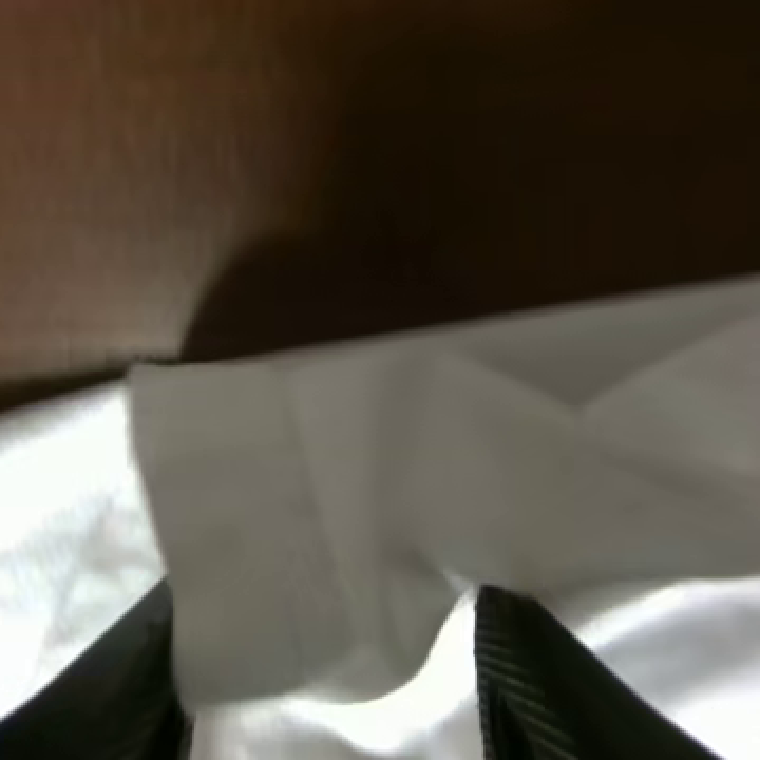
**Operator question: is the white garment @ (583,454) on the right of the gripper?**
Yes.

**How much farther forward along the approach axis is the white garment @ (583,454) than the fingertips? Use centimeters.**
2.9

